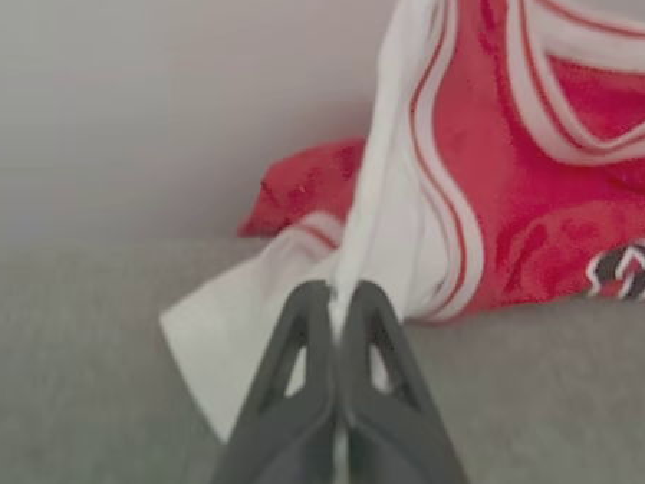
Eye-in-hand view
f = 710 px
Distance from camera to point 63,434: does it exceed 0.1m? Answer: yes
Compare the depth of point 601,398 and point 141,85; which is closer to the camera? Answer: point 601,398
If I'm looking through this camera, how far away is point 170,154, in meters? Just the number. Answer: 0.360
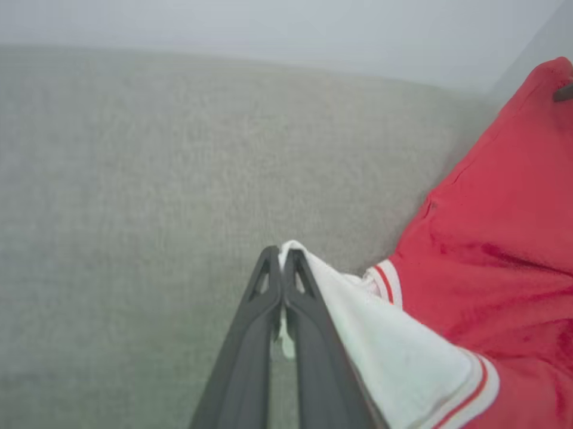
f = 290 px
Distance from camera to point 40,251: does it exceed 0.27m? Answer: no
Compare the depth of point 240,268 and point 120,325; which is closer to the camera? Answer: point 120,325
If I'm looking through this camera, how far away is point 155,391, in meters? Just the number. Answer: 0.133
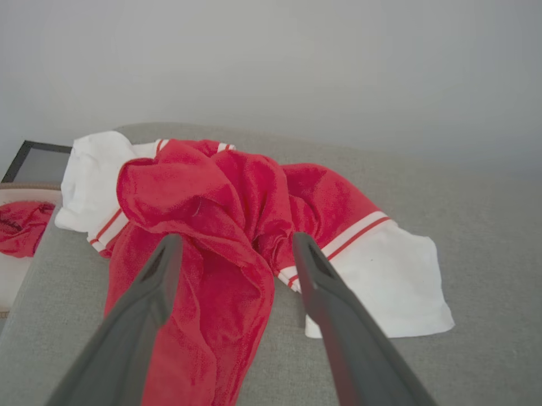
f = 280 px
Distance from camera to the garment at 219,225: does it exceed 0.5m? Answer: no
Compare the depth of point 192,97 and point 279,145; which is closer to the camera? Answer: point 279,145
If I'm looking through this camera, how far away is point 196,50, in meters? Just the number. Answer: 0.395
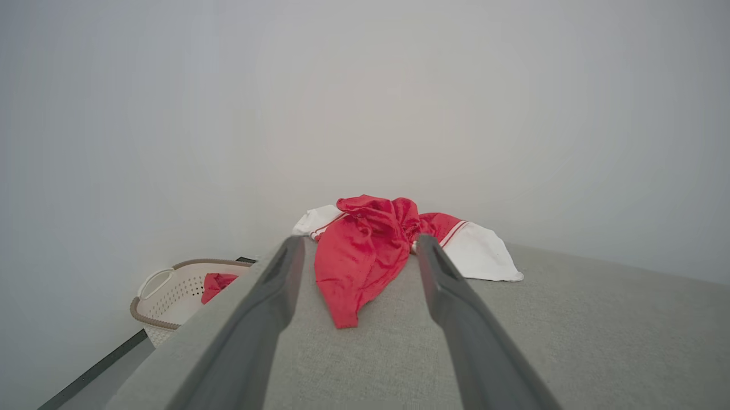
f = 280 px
Distance from camera to point 303,172: does it exceed 1m? Answer: no
Compare the depth of point 564,294 and point 458,283; which is closer to the camera? Answer: point 458,283
If I'm looking through this camera, how far away is the garment at 365,251, in meters? Just the number. Answer: 0.373
